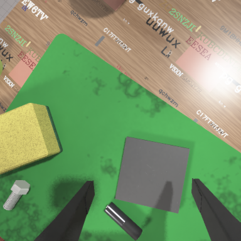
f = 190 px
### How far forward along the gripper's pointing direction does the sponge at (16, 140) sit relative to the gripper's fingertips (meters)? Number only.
0.051

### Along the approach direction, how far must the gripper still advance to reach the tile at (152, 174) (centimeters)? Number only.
5.1

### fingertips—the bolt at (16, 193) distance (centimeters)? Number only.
16.8

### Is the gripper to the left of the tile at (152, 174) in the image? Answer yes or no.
Yes

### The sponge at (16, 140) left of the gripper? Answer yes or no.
Yes

